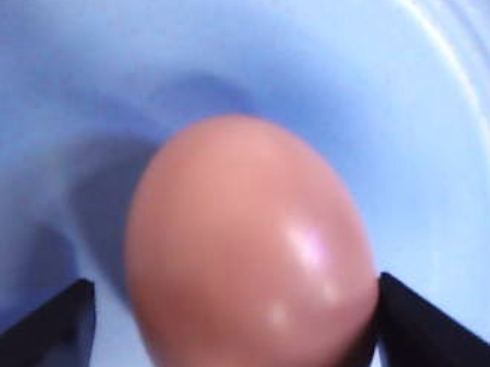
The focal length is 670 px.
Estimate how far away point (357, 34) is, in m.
0.164
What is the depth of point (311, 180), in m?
0.118
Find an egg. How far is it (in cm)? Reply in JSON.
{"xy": [253, 277], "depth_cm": 10.7}
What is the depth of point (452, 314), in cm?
17.1
